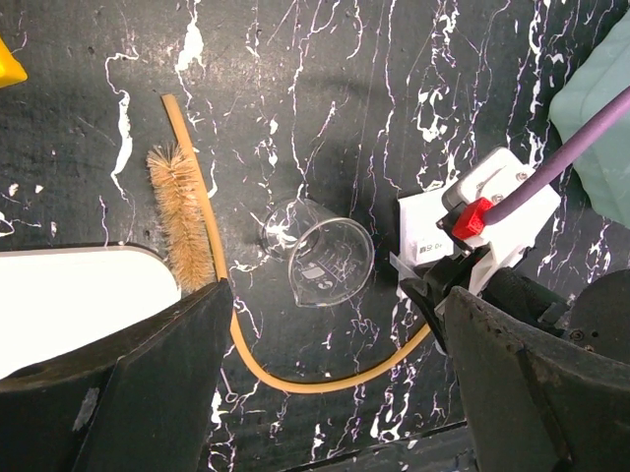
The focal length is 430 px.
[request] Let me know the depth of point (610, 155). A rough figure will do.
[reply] 35cm
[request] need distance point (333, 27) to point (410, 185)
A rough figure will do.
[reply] 14cm
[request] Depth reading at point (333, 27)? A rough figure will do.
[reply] 29cm
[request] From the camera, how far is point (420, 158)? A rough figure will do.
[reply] 35cm
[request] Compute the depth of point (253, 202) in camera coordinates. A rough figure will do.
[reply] 30cm
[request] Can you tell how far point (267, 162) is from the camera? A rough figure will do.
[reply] 30cm
